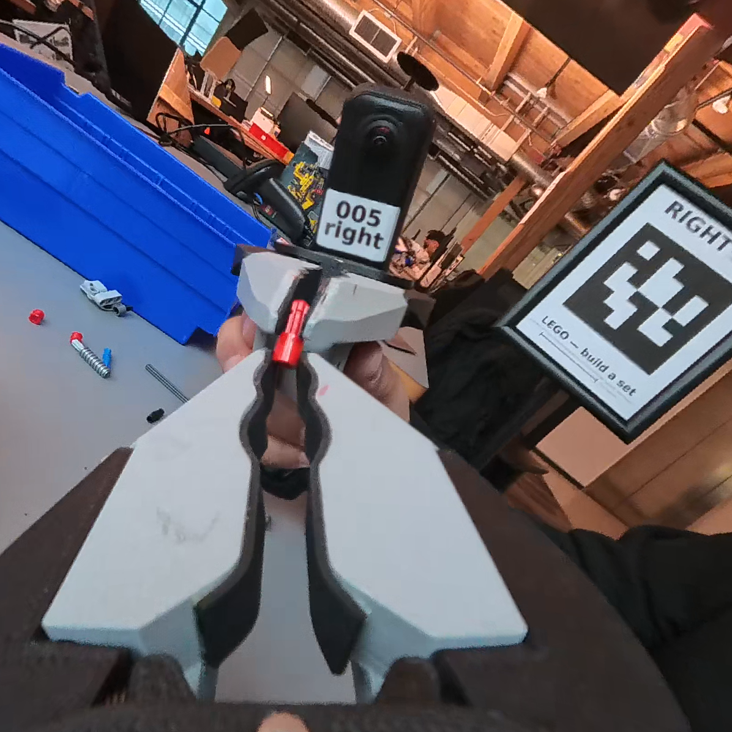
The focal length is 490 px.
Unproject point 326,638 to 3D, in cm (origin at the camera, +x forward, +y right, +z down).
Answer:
(7.4, -0.7, 4.3)

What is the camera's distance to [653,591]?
0.369 meters

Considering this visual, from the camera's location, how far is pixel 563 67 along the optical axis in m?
5.655

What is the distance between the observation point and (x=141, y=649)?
5.6 centimetres

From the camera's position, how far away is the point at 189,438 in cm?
9.2

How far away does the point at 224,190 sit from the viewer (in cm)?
86.1

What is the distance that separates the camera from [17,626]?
55mm

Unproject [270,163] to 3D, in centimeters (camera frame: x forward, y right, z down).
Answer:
(86.8, -18.1, -34.5)

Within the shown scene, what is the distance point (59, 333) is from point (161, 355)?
0.086m

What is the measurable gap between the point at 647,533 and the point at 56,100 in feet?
2.301

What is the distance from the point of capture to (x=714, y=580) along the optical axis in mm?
355

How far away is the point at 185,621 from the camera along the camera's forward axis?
0.198 feet

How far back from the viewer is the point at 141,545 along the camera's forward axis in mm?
69

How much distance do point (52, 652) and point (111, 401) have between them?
0.262m

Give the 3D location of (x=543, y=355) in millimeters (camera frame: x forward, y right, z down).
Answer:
(781, 245, -9)
